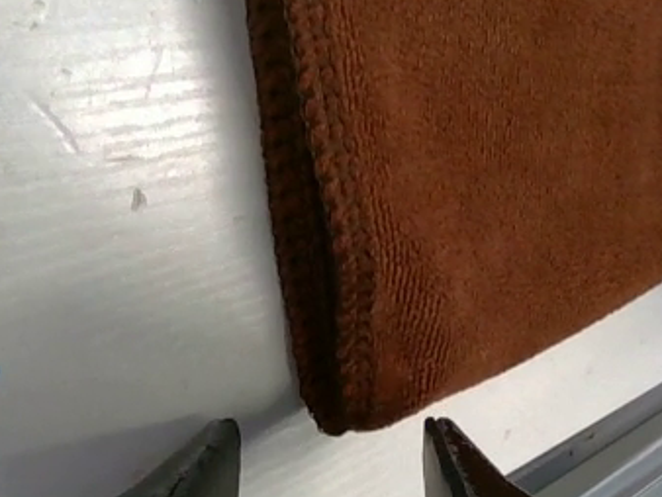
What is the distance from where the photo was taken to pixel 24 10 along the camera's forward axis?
0.11 metres

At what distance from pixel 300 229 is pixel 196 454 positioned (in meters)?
0.04

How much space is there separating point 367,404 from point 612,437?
0.407ft

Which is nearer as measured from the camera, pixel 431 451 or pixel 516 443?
pixel 431 451

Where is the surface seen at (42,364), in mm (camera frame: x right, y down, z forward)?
(-47, 19, 126)

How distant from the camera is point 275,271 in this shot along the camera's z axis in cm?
14.6

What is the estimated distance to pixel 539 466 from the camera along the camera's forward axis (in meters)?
0.22

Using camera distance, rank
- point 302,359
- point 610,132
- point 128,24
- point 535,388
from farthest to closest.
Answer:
point 535,388
point 610,132
point 302,359
point 128,24

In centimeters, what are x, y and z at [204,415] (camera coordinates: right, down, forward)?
(-2.4, 3.2, 14.7)

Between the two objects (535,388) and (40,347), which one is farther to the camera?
(535,388)

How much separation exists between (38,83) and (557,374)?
0.15 meters

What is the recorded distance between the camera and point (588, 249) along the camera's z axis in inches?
6.97

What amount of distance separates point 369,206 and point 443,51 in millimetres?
32

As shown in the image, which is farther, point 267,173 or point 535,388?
point 535,388

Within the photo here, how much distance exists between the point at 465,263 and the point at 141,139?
67 mm

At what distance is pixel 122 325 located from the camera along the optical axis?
0.13 m

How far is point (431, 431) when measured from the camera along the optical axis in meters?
0.13

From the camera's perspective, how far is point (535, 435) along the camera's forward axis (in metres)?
0.21

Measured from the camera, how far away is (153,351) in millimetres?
137

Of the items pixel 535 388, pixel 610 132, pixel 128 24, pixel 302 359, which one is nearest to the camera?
pixel 128 24

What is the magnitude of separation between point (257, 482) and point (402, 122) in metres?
0.08

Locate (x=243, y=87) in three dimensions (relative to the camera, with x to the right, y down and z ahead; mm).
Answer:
(-14, -27, 131)

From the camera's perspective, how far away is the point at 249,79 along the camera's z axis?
0.13 meters
